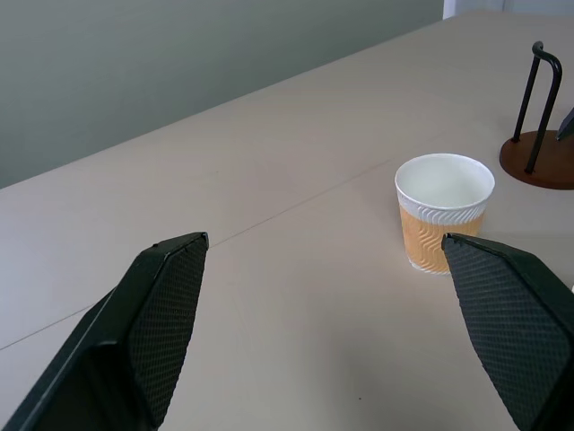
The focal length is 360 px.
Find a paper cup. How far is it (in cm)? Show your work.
Position in the image: (443, 189)
Endpoints: (415, 267), (453, 155)
Size in pixels = √((453 − 415)² + (267 − 155)²) = 118 px
True size ≈ 9.5 cm
Depth = focal length × true size ÷ size in pixels = 360 × 9.5 ÷ 118 = 29.0 cm
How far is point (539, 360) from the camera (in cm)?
6.4
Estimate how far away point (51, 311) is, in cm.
35.0
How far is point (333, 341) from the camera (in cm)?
26.6
